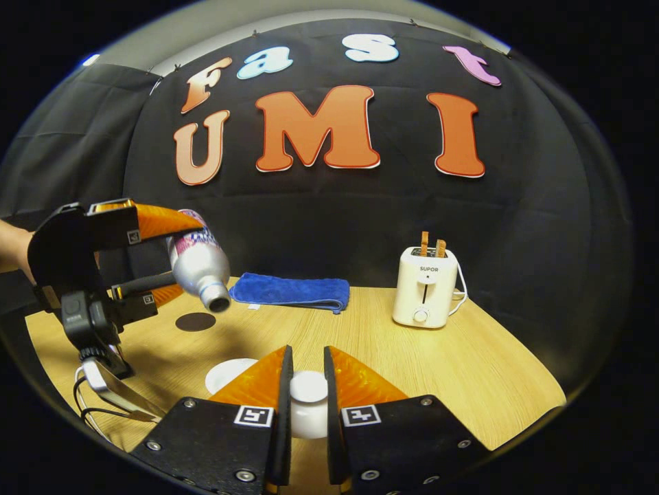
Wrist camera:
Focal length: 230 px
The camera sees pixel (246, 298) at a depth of 53.7 cm.
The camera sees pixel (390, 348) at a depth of 33.9 cm.
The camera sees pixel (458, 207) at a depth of 51.9 cm.
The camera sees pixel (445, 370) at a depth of 25.5 cm.
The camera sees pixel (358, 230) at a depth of 60.5 cm.
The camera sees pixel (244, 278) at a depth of 63.2 cm.
